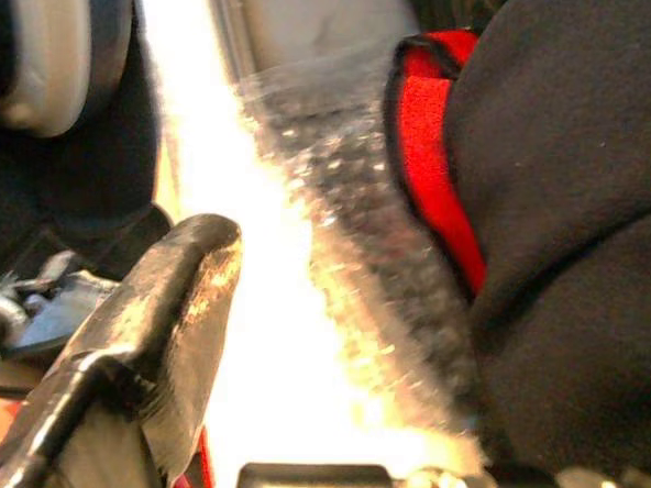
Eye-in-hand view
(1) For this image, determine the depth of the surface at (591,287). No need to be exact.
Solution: The surface at (591,287) sits about 6 centimeters away.
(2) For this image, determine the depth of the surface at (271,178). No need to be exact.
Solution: The surface at (271,178) sits about 14 centimeters away.
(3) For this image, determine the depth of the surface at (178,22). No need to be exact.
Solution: The surface at (178,22) sits about 20 centimeters away.
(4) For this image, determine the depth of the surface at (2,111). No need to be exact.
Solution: The surface at (2,111) sits about 28 centimeters away.
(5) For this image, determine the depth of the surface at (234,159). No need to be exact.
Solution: The surface at (234,159) sits about 15 centimeters away.
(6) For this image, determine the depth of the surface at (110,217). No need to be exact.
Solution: The surface at (110,217) sits about 33 centimeters away.
